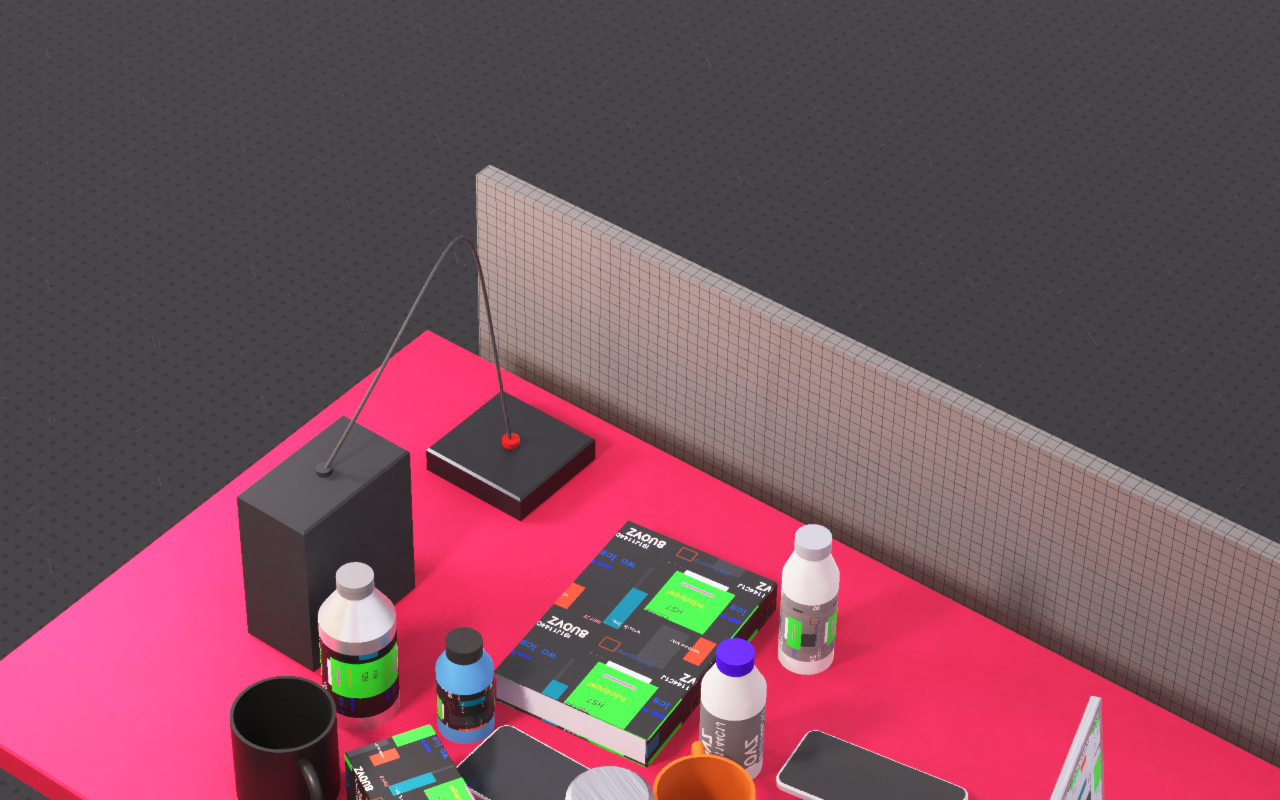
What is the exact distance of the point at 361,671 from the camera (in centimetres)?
268.8

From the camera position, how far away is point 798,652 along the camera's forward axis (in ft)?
9.098

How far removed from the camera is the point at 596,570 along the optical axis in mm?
2832

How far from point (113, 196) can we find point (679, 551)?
180.6cm

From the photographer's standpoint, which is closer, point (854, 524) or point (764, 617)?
point (764, 617)

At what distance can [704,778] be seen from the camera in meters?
2.624

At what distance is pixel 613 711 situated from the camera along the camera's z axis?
8.886 feet

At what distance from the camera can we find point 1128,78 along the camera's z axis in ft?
15.410

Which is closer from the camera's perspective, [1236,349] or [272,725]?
[272,725]

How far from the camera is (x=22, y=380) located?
417.0cm

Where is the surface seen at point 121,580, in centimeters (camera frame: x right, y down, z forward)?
(-43.9, 15.3, 286.0)

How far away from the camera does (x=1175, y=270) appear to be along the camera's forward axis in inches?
172.14

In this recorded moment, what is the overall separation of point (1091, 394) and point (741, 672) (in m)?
1.643

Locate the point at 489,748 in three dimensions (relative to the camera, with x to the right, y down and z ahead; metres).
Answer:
(-0.121, 0.280, 2.708)

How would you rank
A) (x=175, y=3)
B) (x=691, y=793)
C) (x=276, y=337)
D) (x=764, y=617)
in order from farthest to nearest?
1. (x=175, y=3)
2. (x=276, y=337)
3. (x=764, y=617)
4. (x=691, y=793)

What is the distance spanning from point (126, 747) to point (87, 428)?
143.5 centimetres

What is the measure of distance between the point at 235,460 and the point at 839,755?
1.517m
